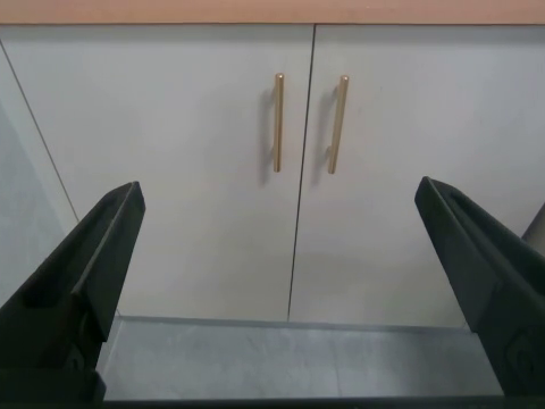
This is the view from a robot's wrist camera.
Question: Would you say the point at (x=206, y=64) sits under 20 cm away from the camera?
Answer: no

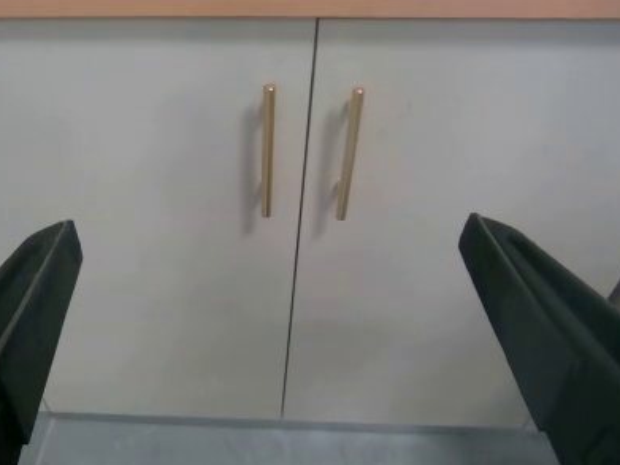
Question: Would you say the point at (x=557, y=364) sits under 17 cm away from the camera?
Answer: yes

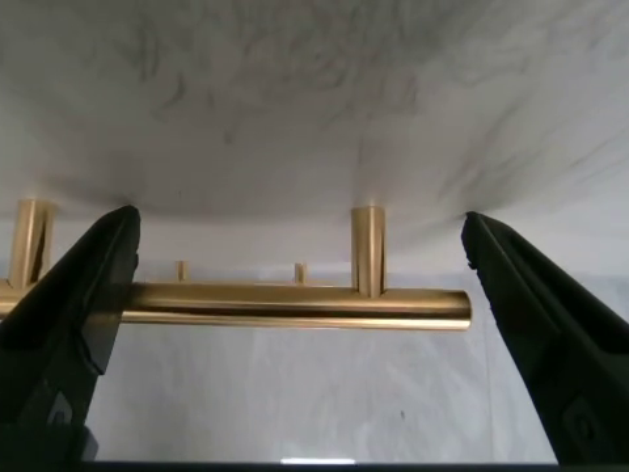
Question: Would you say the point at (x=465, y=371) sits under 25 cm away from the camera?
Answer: no

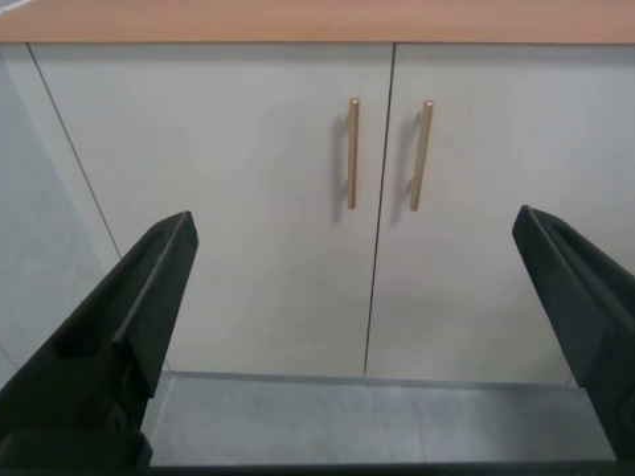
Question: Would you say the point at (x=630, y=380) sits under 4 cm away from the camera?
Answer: no

